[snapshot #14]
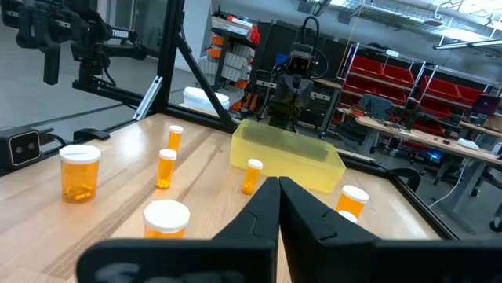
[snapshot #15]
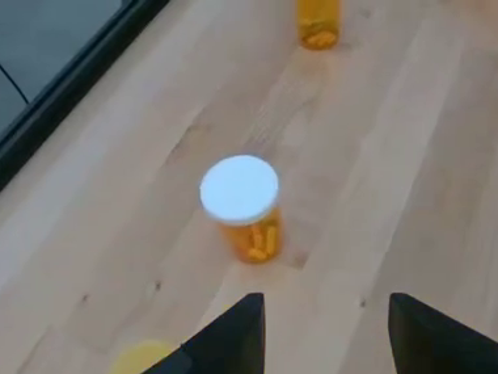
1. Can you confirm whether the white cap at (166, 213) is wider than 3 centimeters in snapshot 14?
Yes
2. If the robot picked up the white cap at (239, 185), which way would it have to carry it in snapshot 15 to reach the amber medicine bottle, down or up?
Up
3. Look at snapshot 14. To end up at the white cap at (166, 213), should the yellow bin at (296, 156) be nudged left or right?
Left
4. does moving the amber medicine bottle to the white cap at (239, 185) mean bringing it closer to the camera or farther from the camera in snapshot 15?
Closer
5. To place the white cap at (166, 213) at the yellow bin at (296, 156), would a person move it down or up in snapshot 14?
Up
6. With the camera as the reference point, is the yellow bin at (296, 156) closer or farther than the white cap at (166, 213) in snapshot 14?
Farther
